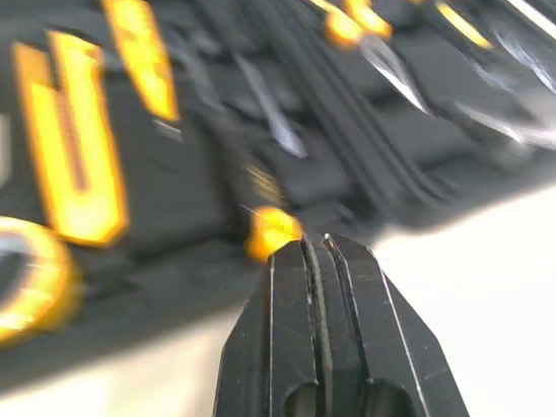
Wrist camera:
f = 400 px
pixel (30, 344) vs pixel (136, 96) farther: pixel (136, 96)
pixel (505, 101) range from camera (cm): 21.6
Euclidean distance pixel (30, 344) to pixel (429, 145) (cm): 19.0
pixel (445, 124) depth value (cm): 21.1
depth reading for pixel (341, 211) (cm): 18.2
